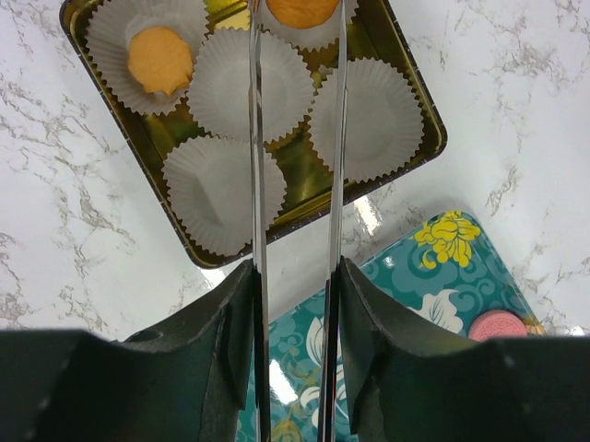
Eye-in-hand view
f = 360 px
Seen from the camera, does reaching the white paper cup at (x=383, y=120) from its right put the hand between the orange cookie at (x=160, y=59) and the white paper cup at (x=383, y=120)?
no
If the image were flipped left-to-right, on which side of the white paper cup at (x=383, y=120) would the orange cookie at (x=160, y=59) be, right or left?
right
